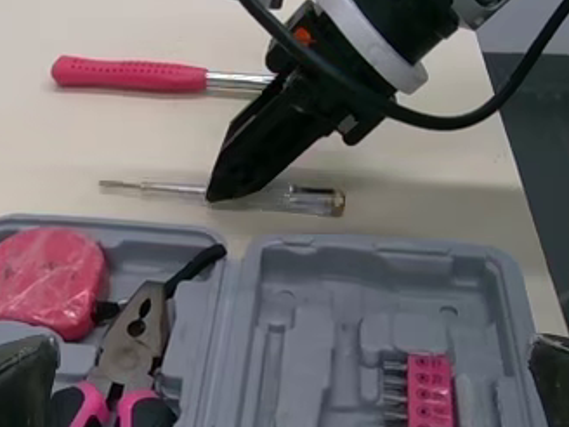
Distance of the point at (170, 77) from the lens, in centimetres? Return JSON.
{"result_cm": 43.6}
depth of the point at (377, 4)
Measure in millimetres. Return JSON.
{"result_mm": 294}
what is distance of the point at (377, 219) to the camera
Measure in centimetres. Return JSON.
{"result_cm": 35.1}
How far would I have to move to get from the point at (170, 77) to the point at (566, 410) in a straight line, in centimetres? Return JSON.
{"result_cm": 37.8}
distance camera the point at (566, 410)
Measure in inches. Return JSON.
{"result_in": 3.6}
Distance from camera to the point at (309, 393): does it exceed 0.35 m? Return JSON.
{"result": false}
